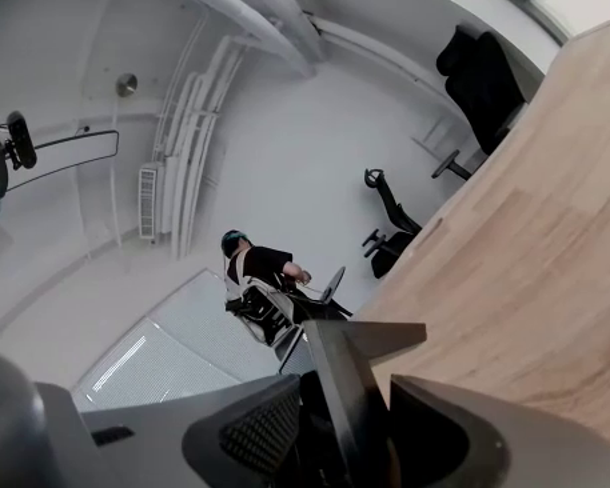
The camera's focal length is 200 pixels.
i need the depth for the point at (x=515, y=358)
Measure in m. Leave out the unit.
0.094
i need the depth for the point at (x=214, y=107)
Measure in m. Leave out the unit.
1.969
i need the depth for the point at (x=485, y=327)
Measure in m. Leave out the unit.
0.147
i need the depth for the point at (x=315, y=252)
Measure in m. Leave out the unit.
2.411
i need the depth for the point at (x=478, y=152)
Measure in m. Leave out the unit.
1.255
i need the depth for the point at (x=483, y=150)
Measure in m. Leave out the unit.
0.921
